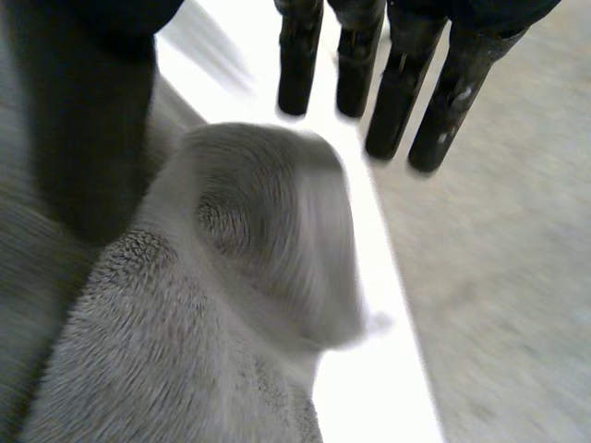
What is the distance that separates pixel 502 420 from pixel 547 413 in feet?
0.200

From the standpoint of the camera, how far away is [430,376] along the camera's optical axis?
61.6cm

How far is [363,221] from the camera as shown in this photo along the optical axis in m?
0.627

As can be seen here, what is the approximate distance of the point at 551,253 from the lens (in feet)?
1.863

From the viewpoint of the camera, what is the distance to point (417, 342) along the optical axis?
63.6 centimetres

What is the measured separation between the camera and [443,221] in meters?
0.668

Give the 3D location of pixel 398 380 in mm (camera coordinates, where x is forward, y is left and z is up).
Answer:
(512, -150, -230)

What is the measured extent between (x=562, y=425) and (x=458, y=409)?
0.136 meters

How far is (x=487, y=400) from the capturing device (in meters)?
0.567

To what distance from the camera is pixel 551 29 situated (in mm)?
646

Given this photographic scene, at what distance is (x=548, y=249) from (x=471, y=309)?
15.2 cm

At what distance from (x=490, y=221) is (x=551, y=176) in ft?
0.383

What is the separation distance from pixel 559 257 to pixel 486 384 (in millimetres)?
229

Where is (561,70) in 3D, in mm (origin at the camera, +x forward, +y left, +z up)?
(621, -465, 255)

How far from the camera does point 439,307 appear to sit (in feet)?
2.093

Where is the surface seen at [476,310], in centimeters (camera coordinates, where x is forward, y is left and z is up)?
(60.5, -30.9, -15.4)

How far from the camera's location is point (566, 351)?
52.9cm

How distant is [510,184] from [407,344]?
0.327 metres
